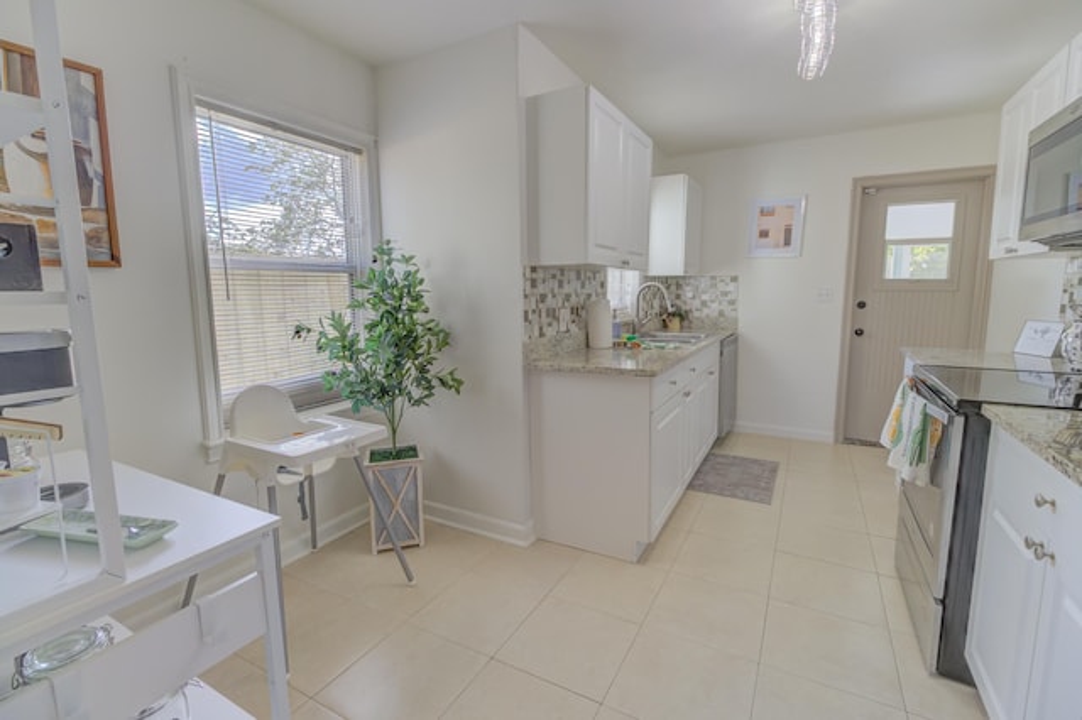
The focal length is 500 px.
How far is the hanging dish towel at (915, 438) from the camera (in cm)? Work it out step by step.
Opposite edges: (906, 378), (924, 485)
Real span ≈ 36.8 cm
Span in pixels = √((924 − 906)² + (485 − 378)²) = 109 px
Depth = focal length × real span ÷ span in pixels = 500 × 36.8 ÷ 109 = 168.8 cm
